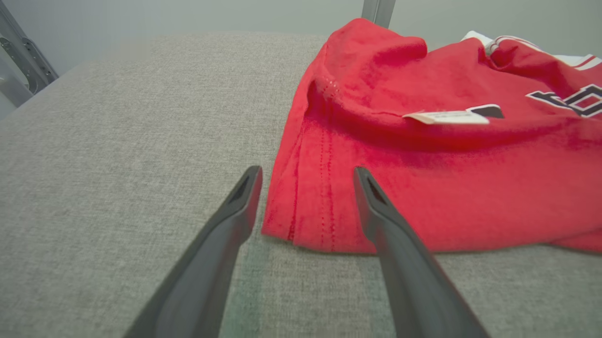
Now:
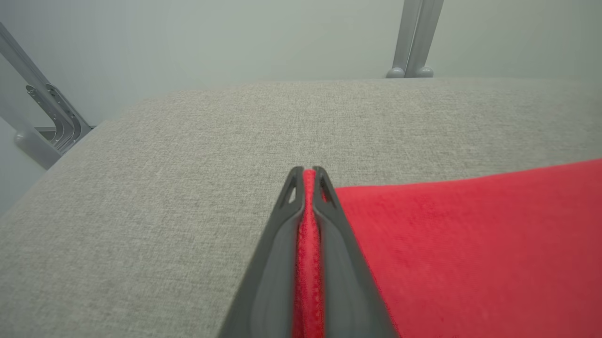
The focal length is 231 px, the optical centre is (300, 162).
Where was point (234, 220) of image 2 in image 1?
[216, 90]
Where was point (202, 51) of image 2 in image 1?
[185, 14]
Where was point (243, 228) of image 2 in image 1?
[222, 93]
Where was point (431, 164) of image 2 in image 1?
hidden
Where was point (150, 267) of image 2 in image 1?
[157, 110]
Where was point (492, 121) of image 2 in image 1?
hidden
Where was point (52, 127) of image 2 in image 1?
[26, 84]
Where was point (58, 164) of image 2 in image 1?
[66, 73]
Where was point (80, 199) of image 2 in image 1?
[94, 85]
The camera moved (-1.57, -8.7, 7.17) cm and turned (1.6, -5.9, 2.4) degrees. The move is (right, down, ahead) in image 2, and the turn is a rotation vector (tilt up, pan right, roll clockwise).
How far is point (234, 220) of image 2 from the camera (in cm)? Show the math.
Match in image 1: (216, 90)
Lens distortion: small
Corrected for the turn = (216, 90) rotated by (-1.6, 5.9, -2.4) degrees = (240, 102)
Parallax in y = 102 - 220 = -118 px
Pixels from centre = 102 - 162 = -60 px
Depth = (focal length · move down - pixels from centre · move ahead) / parallax = (231 · (-8.7) - (-60) · 7.17) / (-118) = (-2009.7 - (-430.2)) / (-118) = -1579.5 / (-118) = 13.4 cm
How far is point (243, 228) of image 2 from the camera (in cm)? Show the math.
Match in image 1: (222, 93)
Lens distortion: small
Corrected for the turn = (222, 93) rotated by (-1.6, 5.9, -2.4) degrees = (246, 105)
Parallax in y = 105 - 228 = -123 px
Pixels from centre = 105 - 162 = -57 px
Depth = (focal length · move down - pixels from centre · move ahead) / parallax = (231 · (-8.7) - (-57) · 7.17) / (-123) = (-2009.7 - (-408.69)) / (-123) = -1601.01 / (-123) = 13.0 cm
